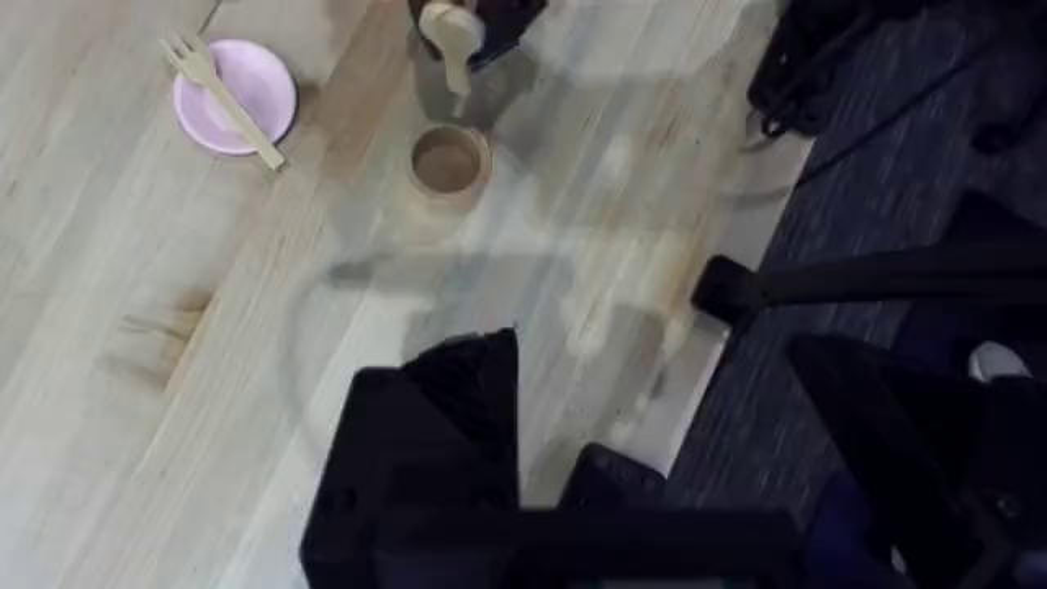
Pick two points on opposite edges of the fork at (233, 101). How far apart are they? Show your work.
Real span ≈ 10.0 cm
Edge pixels: (170, 35), (271, 141)
Apparent span = √((271 - 170)² + (141 - 35)²) = 146 px
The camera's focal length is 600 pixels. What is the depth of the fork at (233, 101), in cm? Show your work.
Distance from the camera = focal length · real span / apparent span = 600 · 10.0 / 146 = 41.1 cm
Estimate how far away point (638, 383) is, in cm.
45.9
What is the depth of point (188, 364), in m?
0.409
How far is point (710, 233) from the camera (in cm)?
47.3
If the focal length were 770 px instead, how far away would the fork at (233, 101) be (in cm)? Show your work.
Distance from the camera = focal length · real span / apparent span = 770 · 10.0 / 146 = 52.7 cm
